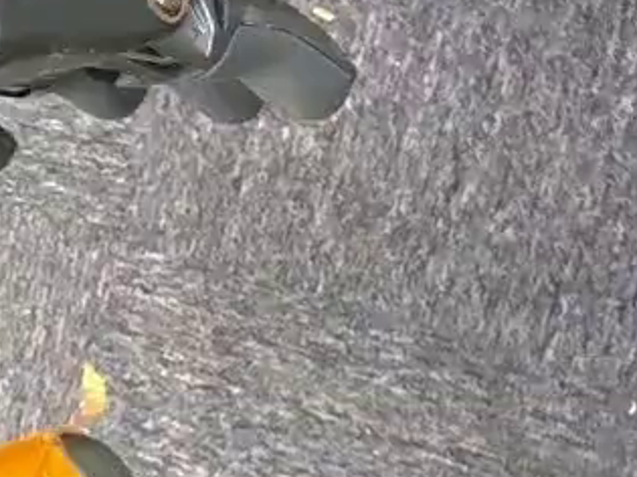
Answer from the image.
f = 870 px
How much distance separates the camera from the grey carpet near column 571, row 290? I need it in millimeters.
=> About 593 millimeters
How much distance separates the camera from the surface at column 470, row 158? I need it in millimeters.
=> About 623 millimeters
How much distance separates the camera from the surface at column 23, row 217? I need it in millimeters.
=> About 781 millimeters
How much distance separates the camera from the surface at column 583, row 348? I need it in millimeters.
=> About 588 millimeters
How much distance separates the camera from the surface at column 466, row 443? I need it in millimeters.
=> About 614 millimeters
How much distance separates the camera from the surface at column 126, row 399? I need it in millimeters.
=> About 729 millimeters
Depth of the surface at column 447, row 91 from the viewer? I need it in millimeters.
=> About 631 millimeters
Taking 800 millimeters as the threshold, is the surface at column 322, row 205 beyond it from the camera? Write 1 for yes and 0 for no.
=> 0
